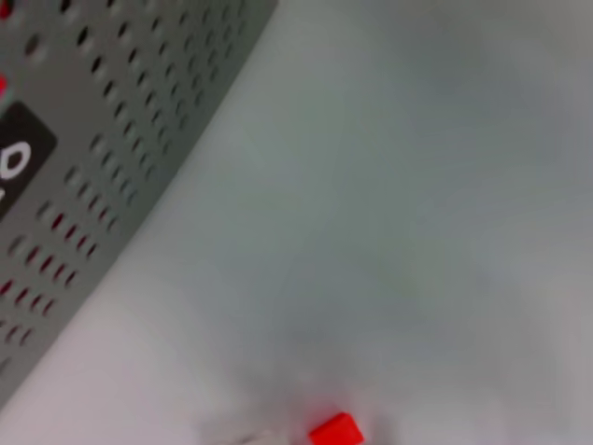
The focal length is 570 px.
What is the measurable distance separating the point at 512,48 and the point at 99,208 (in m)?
0.18

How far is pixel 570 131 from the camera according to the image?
0.763 feet

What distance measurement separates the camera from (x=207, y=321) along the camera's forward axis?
0.20 m

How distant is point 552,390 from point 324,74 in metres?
0.15

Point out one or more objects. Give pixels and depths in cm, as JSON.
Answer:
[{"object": "red block", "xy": [334, 430], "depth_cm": 19.2}]

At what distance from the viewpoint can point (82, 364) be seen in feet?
0.64

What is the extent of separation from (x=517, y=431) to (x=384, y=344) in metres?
0.05

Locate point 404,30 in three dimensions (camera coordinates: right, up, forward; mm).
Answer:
(45, 80, 240)

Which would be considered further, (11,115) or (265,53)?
(265,53)

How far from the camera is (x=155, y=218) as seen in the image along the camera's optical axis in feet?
0.69

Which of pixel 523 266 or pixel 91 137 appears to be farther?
pixel 523 266

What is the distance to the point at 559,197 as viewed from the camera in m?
0.23

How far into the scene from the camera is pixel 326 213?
21.6 cm

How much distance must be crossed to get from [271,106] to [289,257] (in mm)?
62

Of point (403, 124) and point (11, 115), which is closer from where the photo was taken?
point (11, 115)

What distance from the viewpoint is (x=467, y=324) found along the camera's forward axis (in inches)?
8.23

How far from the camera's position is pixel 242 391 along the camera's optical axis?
0.20 metres

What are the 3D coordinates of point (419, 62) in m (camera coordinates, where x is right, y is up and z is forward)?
(0.051, 0.066, 0.236)
